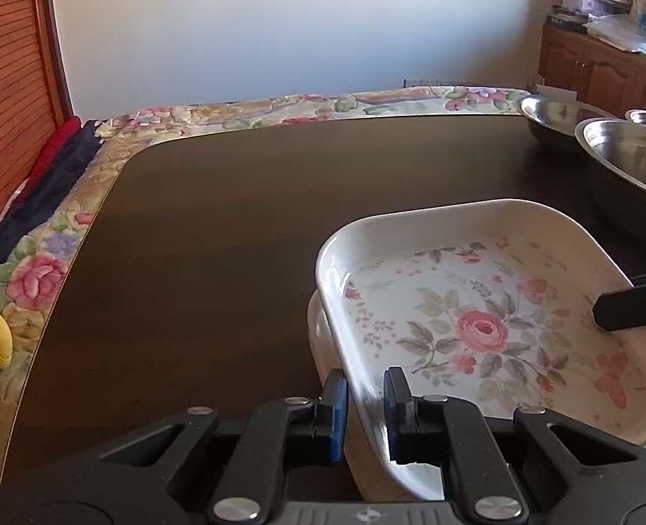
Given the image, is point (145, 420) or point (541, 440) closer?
point (541, 440)

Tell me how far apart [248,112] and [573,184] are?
1096mm

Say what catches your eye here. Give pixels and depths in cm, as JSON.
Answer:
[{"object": "flower plate", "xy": [485, 329], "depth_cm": 18.0}]

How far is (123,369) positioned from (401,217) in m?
0.162

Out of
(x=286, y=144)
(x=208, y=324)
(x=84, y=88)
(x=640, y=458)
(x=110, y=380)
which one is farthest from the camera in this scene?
(x=84, y=88)

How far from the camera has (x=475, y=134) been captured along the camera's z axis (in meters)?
0.423

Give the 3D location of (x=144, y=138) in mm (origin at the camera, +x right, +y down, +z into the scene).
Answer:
(-488, -334, 1100)

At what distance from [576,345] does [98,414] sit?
22.9 cm

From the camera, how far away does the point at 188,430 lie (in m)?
0.087

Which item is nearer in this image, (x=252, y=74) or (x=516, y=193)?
(x=516, y=193)

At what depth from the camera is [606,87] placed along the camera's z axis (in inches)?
58.46

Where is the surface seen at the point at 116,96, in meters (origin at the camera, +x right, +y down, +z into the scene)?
(-1.024, -0.806, 1.889)

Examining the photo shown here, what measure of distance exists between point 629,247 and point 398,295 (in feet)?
0.687

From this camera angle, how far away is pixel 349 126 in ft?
1.453

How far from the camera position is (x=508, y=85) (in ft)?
6.706

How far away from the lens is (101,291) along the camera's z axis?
0.867 feet

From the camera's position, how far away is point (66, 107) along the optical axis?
1034 mm

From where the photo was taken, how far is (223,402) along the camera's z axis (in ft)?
0.641
